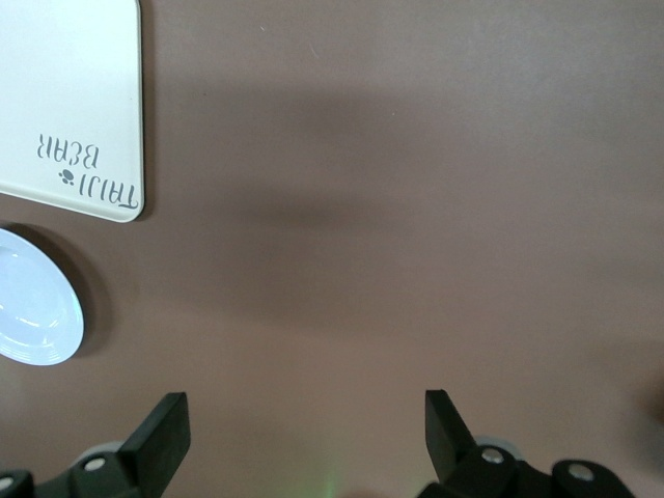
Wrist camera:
### how far away is the plate seen at (30,301) from the camera in this shot
Measure in mm. Digits only.
571

### what depth is point (446,16) at
Measure in mm. Digits only.
351

### How much larger is the depth of point (190,352) than that of point (154,135), in mm? Digits only.
117

